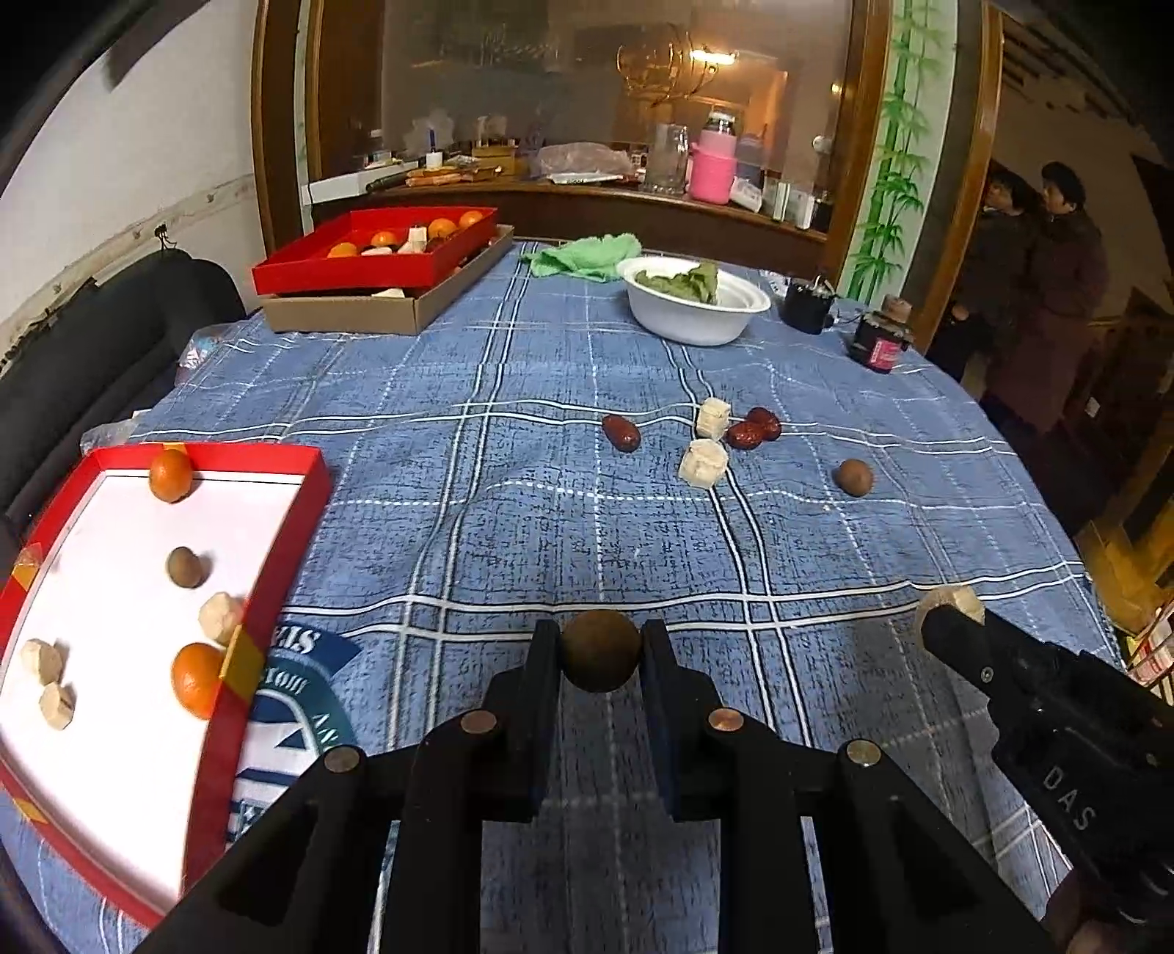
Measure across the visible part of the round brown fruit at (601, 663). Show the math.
Real size ≈ 2.2 cm
Edges: (601, 610), (601, 693)
Size in pixels = 693 − 610 = 83 px
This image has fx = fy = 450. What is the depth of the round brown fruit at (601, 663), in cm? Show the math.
Depth = focal length × real size / size in pixels = 450 × 2.2 / 83 = 11.9 cm
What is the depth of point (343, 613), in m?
0.186
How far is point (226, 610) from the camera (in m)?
0.158
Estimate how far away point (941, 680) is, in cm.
17.8
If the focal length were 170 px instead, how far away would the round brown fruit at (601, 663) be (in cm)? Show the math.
Depth = focal length × real size / size in pixels = 170 × 2.2 / 83 = 4.5 cm
